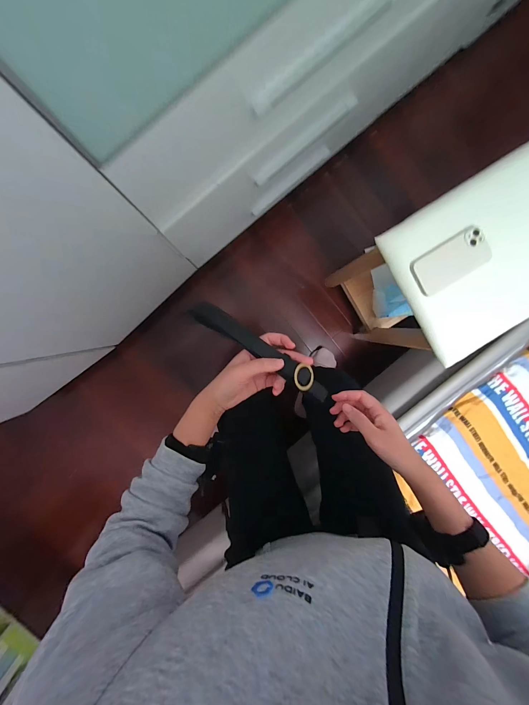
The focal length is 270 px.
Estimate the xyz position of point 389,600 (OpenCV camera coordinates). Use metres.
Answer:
(0.110, 0.219, 0.242)

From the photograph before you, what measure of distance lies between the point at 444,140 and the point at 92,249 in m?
1.278

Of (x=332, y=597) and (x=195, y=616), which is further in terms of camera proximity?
(x=332, y=597)

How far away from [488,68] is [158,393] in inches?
76.80

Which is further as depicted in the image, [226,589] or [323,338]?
[323,338]

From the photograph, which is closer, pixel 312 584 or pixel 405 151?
pixel 312 584

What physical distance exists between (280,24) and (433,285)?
0.460 m

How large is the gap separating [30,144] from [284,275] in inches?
29.75

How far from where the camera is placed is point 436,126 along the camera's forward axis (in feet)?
3.389

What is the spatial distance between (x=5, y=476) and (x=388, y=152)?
7.023 ft

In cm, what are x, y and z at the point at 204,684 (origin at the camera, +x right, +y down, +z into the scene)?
(-3.7, 20.1, 16.7)

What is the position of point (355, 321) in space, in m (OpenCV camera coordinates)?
(0.356, -0.123, 1.079)

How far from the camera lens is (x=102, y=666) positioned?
180mm

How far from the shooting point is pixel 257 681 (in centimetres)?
17.6

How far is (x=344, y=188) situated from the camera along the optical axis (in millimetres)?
1061

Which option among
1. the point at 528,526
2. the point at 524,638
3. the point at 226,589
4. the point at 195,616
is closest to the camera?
the point at 195,616

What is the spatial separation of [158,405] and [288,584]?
118.1cm

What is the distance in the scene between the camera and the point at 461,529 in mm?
354

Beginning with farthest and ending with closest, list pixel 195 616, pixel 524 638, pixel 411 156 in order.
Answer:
pixel 411 156, pixel 524 638, pixel 195 616

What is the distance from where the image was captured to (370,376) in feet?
3.486

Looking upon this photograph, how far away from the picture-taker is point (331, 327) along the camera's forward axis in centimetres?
108.8

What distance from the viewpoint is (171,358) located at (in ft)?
3.917

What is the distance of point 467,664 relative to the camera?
0.201 meters
